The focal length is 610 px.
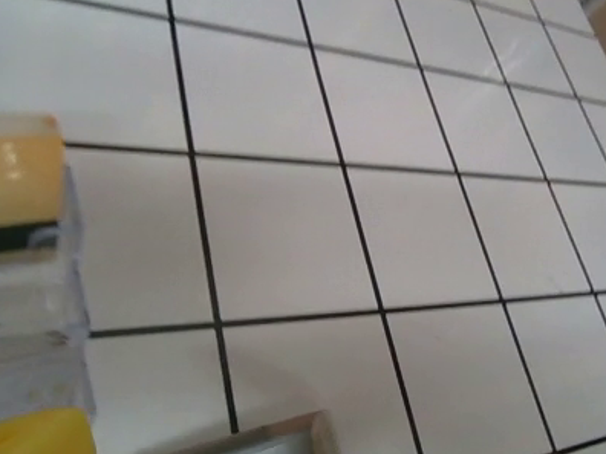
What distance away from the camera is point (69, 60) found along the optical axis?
33.8 cm

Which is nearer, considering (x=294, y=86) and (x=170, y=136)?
(x=170, y=136)

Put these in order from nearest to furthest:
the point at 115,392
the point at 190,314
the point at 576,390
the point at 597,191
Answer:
the point at 115,392 < the point at 190,314 < the point at 576,390 < the point at 597,191

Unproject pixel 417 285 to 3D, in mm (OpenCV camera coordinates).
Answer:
(71, 36, 371)

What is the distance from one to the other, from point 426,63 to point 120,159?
0.886 ft

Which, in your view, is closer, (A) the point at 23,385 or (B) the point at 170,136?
(A) the point at 23,385

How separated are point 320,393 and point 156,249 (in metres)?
0.110

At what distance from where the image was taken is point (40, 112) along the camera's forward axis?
0.316 meters

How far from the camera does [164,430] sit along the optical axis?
271mm

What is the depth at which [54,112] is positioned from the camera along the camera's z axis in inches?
12.57

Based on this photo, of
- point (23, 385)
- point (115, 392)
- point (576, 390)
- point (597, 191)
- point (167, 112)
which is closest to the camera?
point (23, 385)

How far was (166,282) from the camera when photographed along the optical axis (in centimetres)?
30.3

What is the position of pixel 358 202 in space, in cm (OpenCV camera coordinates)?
(3.6, -1.6, 38.2)

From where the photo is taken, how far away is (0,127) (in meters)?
0.173

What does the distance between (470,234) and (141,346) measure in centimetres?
23.6

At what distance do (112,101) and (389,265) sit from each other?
0.184 m

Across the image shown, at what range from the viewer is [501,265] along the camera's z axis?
413 millimetres

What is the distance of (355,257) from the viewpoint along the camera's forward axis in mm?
361

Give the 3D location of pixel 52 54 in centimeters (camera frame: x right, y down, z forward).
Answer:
(-13.4, -9.3, 33.5)

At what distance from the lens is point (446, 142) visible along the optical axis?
0.447 meters

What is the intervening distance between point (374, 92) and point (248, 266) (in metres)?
0.181

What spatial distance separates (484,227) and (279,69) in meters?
0.180

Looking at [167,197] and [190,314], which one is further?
[167,197]
